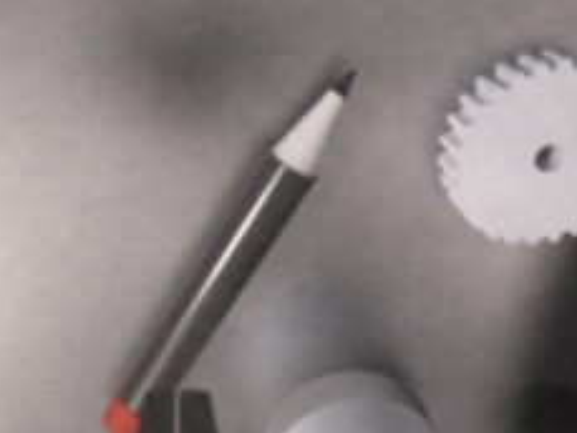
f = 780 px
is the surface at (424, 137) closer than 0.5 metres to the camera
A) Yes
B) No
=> A
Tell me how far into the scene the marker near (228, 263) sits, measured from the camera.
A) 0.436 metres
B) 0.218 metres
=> B
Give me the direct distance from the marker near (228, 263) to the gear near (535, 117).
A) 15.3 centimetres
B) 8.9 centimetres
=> B
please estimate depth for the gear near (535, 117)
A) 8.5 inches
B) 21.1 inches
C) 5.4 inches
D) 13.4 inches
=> A
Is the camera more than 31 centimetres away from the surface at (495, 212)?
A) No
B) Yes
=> A
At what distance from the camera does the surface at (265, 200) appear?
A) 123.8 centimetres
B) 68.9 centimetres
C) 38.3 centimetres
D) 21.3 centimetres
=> D
